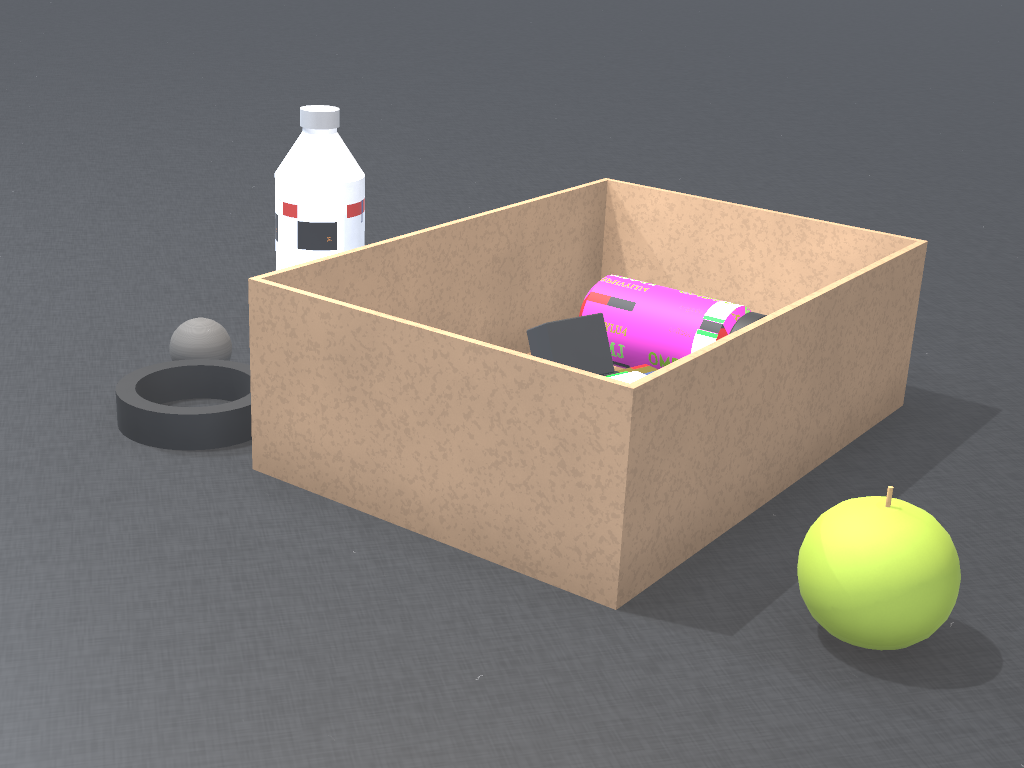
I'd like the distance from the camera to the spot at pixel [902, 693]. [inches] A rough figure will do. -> Approx. 26 inches
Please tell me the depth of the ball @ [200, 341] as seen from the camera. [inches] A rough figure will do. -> Approx. 39 inches
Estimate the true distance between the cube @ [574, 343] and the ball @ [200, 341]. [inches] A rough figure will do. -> Approx. 10 inches
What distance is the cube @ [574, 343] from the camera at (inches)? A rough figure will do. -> Approx. 36 inches
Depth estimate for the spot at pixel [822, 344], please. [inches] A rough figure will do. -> Approx. 34 inches
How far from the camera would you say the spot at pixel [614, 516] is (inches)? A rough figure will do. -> Approx. 28 inches
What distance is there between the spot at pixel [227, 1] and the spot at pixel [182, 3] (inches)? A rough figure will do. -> Approx. 4 inches
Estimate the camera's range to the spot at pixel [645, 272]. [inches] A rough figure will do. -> Approx. 44 inches
